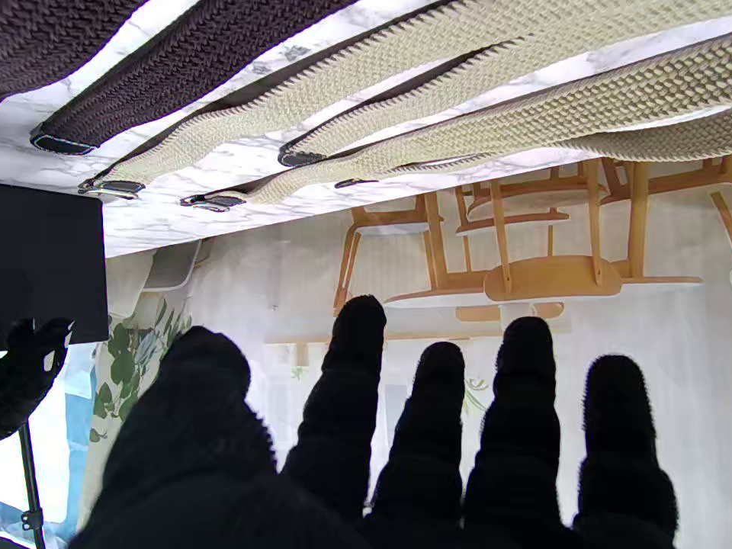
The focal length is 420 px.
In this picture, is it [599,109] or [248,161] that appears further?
[248,161]

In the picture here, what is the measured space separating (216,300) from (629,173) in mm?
698

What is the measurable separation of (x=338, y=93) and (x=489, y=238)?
406 mm

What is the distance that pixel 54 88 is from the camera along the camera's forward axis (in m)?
0.236

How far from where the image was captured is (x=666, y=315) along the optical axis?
489 millimetres

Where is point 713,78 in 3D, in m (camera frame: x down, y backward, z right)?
(-0.100, -0.200, 0.178)

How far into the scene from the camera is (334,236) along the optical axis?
704 millimetres

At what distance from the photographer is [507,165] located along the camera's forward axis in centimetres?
38.6

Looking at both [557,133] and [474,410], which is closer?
[557,133]

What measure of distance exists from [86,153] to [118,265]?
2.663 ft

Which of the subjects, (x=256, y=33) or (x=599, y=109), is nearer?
(x=256, y=33)

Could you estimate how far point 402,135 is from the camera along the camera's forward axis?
30.7cm

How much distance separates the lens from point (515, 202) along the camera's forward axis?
56.9 centimetres

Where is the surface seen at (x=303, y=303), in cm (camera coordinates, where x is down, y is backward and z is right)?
(5.0, -71.1, -10.2)

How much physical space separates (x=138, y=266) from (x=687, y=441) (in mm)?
1089

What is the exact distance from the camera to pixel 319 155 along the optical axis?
0.336 metres

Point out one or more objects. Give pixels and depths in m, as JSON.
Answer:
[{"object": "dark belts", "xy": [176, 68], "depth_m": 0.211}]

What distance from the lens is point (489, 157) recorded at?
1.060ft
